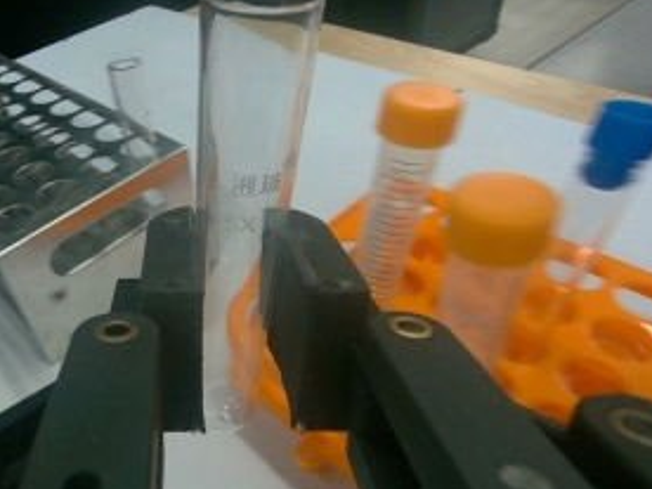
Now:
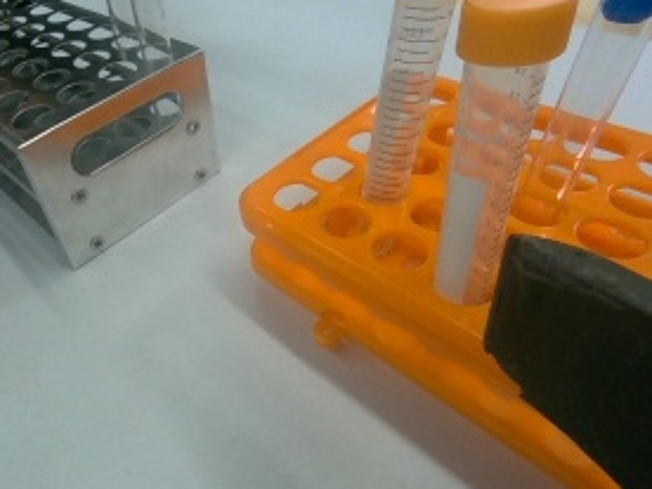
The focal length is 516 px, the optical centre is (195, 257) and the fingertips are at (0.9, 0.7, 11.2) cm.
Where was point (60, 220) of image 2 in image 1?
[37, 321]
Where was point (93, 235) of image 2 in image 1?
[71, 330]
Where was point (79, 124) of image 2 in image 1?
[58, 228]
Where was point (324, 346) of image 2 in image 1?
[307, 468]
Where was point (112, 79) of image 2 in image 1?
[95, 172]
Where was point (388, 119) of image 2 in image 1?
[375, 248]
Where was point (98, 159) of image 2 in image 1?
[78, 257]
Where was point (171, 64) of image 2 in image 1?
[154, 164]
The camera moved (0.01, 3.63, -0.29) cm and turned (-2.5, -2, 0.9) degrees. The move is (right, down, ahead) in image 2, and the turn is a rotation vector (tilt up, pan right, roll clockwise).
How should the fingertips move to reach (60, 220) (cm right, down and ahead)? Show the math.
Same point in image 1: (37, 321)
Lens distortion: small
Corrected for the turn = (37, 321) rotated by (2.5, 2, -0.9) degrees = (58, 300)
Disparity in y = 300 − 220 = 80 px
Pixels from centre = 300 − 257 = 43 px
Depth = (focal length × move down − pixels from centre × move ahead) ÷ disparity = (516 × 3.63 − 43 × (-0.29)) ÷ 80 = (1873.08 − (-12.47)) ÷ 80 = 1885.55 ÷ 80 = 23.6 cm
Right of the camera = (x − centre x) × depth ÷ focal length = (60 − 195) × 23.6 ÷ 516 = -6.2 cm
Down from the camera = (y − centre y) × depth ÷ focal length = (220 − 257) × 23.6 ÷ 516 = -1.7 cm
From the fingertips = (right, down, depth) − fingertips = (-6.2, -1.7, 23.6) − (0.9, 0.7, 11.2) = (-7.1, -2.4, 12.4) cm
If I closed now, would that point be between the fingertips? no
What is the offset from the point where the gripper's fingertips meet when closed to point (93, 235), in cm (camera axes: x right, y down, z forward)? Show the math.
Same point in image 1: (71, 330)
Lens distortion: small
Corrected for the turn = (71, 330) rotated by (2.5, 2, -0.9) degrees = (91, 308)
Disparity in y = 308 − 235 = 73 px
Pixels from centre = 308 − 257 = 51 px
Depth = (focal length × move down − pixels from centre × move ahead) ÷ disparity = (516 × 3.63 − 51 × (-0.29)) ÷ 73 = (1873.08 − (-14.79)) ÷ 73 = 1887.87 ÷ 73 = 25.9 cm
Right of the camera = (x − centre x) × depth ÷ focal length = (93 − 195) × 25.9 ÷ 516 = -5.1 cm
Down from the camera = (y − centre y) × depth ÷ focal length = (235 − 257) × 25.9 ÷ 516 = -1.1 cm
From the fingertips = (right, down, depth) − fingertips = (-5.1, -1.1, 25.9) − (0.9, 0.7, 11.2) = (-6.0, -1.8, 14.7) cm
If I closed now, would that point be between the fingertips? no
